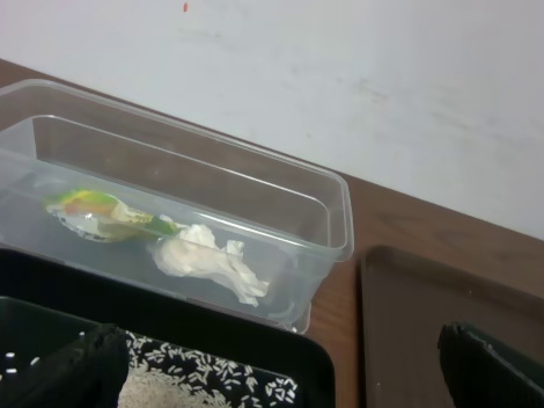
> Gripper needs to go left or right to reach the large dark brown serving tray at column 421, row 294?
Right
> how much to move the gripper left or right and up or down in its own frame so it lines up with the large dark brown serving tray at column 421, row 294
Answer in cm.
Right: 15.9cm, down: 20.2cm
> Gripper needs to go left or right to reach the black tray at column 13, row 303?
Left
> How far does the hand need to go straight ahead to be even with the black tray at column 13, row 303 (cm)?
14.3cm
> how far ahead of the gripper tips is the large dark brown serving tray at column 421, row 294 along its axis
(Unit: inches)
10.6in
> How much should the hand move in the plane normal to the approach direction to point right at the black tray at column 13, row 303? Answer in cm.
Left: 19.7cm, down: 11.0cm
